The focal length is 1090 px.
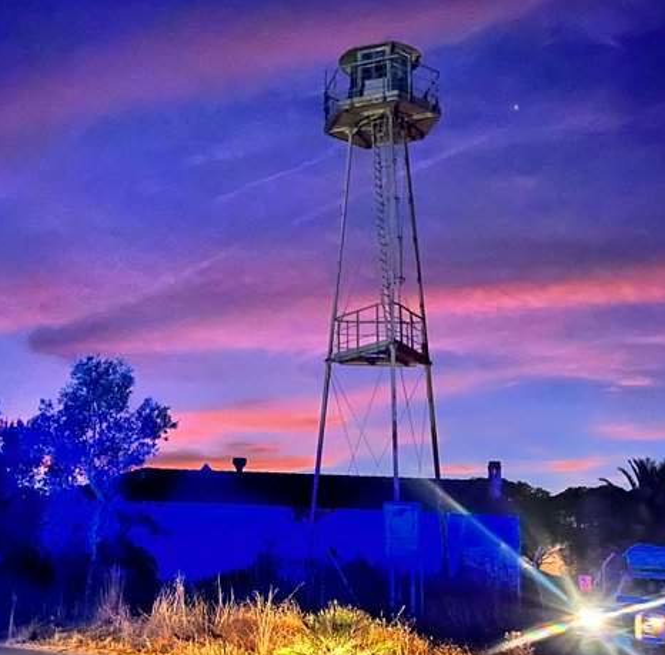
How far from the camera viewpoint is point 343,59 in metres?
33.2

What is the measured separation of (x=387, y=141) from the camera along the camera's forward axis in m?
32.2

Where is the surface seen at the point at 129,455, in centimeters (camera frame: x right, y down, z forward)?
(-599, 378, 3279)

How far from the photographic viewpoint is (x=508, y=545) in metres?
38.5

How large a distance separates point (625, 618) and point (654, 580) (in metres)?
0.87

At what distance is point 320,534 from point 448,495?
6948 mm

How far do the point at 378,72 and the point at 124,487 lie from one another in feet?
52.8

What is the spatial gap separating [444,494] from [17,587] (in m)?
17.9

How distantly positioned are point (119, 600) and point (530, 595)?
62.0 ft

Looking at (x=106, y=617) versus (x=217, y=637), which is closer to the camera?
(x=217, y=637)

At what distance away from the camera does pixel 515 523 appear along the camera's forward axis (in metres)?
39.1

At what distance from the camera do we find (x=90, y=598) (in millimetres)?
25145

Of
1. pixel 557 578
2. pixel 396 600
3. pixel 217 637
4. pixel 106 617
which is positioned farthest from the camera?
pixel 557 578

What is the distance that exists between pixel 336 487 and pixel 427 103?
1824cm

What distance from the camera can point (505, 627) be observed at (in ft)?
72.7

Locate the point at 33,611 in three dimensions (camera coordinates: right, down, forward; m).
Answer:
(-6.37, 6.06, 23.92)

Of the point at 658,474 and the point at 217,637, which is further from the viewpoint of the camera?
the point at 658,474

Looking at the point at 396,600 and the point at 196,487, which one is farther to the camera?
the point at 196,487

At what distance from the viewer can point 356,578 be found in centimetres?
3363

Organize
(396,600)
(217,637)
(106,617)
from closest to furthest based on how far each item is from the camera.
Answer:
(217,637), (106,617), (396,600)

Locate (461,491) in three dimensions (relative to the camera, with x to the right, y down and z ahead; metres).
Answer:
(5.27, 6.68, 44.57)

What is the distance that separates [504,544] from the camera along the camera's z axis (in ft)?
126

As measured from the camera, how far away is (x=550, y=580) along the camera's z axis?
39692mm
